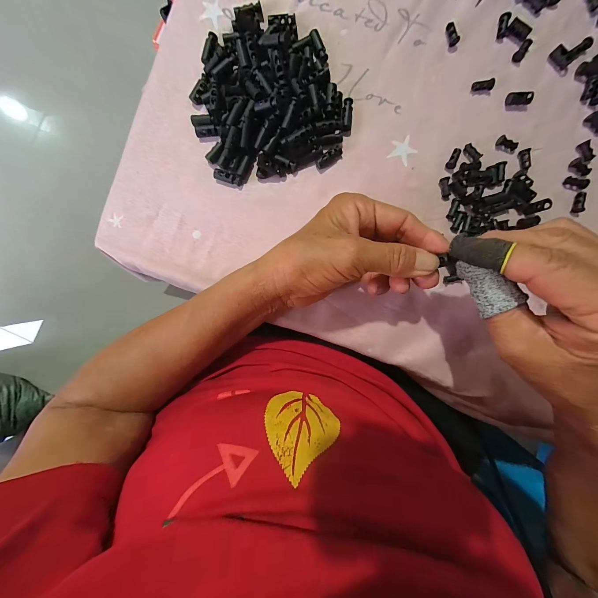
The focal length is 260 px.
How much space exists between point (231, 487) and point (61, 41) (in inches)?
73.03

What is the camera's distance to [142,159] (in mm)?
238

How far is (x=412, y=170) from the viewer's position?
23.2 cm

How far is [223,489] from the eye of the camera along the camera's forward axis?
13.3 centimetres

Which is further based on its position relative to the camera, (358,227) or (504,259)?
(358,227)

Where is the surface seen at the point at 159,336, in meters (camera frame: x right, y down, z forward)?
(-0.113, 0.030, 0.208)

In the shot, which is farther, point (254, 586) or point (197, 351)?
point (197, 351)

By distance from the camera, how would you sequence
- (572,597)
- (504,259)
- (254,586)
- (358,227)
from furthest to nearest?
(572,597) > (358,227) > (504,259) > (254,586)

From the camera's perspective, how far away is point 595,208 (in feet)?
0.742

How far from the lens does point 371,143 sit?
234mm

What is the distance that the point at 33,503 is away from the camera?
135mm

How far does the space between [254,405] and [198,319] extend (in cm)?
7.9

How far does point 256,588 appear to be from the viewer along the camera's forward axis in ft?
0.356

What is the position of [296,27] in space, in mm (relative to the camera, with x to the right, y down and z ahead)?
(-2, -241, 228)

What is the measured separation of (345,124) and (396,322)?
7.17 inches

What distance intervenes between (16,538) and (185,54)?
0.357m

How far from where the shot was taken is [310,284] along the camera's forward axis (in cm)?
17.5

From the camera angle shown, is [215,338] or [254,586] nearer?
[254,586]

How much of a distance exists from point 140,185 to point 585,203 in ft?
1.322

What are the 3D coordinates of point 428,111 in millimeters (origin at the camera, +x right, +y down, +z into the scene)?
(115, -167, 229)

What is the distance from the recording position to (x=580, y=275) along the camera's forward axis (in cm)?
12.3

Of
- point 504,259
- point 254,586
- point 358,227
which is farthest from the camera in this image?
point 358,227

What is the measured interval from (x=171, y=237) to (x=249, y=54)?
170 mm
